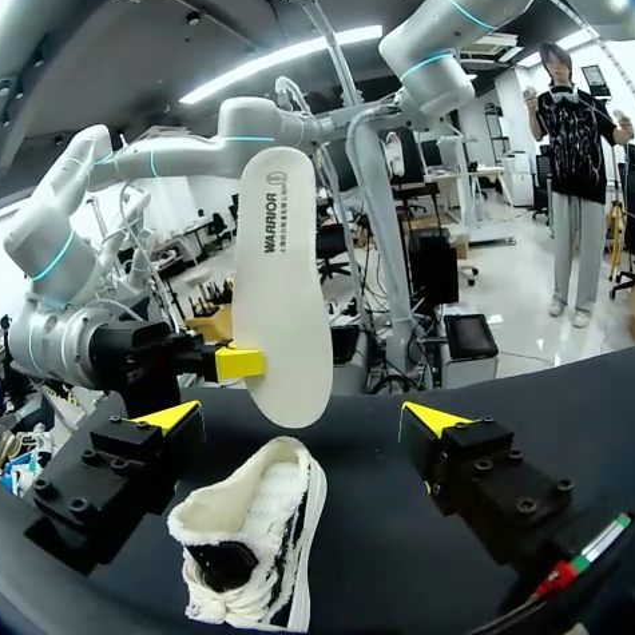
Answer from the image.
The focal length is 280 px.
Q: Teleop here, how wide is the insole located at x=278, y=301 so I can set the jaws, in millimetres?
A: 70 mm
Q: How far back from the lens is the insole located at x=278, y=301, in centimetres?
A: 22.7 cm
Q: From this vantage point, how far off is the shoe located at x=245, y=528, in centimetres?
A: 21.3 cm
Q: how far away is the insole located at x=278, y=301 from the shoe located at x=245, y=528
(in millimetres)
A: 229 mm
